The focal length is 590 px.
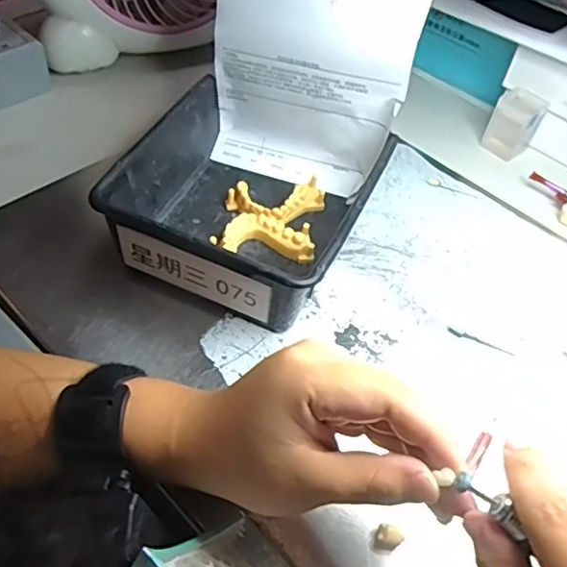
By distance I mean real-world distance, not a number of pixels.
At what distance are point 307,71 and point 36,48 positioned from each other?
0.267 m

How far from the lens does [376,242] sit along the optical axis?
48.0 cm

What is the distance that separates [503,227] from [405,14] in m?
0.190

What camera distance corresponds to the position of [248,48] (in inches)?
18.05

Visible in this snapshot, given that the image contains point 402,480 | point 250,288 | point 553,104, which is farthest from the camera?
point 553,104

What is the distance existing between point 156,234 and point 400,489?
0.718 feet

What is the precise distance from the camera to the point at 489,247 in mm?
488

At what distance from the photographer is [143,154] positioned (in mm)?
424

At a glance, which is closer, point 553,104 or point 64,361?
point 64,361

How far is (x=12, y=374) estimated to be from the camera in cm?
28.7

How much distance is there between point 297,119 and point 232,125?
0.063 meters

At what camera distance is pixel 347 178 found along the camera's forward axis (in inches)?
19.77

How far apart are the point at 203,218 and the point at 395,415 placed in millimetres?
273

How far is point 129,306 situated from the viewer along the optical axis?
1.357 feet

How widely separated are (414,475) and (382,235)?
270 mm

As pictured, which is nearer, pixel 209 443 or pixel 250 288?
pixel 209 443

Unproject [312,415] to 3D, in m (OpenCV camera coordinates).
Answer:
(0.012, 0.056, 0.250)

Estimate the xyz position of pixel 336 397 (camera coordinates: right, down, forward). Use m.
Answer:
(0.022, 0.047, 0.245)

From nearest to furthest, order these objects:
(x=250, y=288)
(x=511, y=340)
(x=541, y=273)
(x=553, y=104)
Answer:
(x=250, y=288), (x=511, y=340), (x=541, y=273), (x=553, y=104)

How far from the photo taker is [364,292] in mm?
440

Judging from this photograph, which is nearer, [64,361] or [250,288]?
[64,361]

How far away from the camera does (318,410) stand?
0.247 metres

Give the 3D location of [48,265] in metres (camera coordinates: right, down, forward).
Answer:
(-0.172, -0.013, 0.427)
